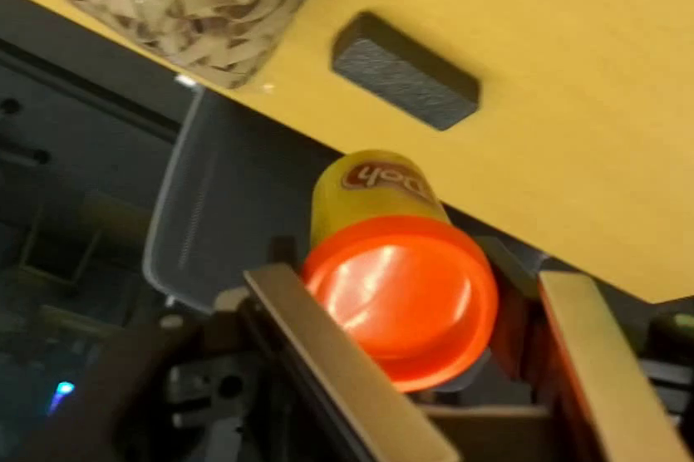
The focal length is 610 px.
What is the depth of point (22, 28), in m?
2.40
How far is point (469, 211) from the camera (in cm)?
71.5
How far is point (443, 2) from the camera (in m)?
0.46
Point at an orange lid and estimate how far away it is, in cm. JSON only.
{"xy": [398, 274], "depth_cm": 15.3}
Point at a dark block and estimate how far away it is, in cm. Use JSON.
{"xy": [383, 61], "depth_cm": 48.8}
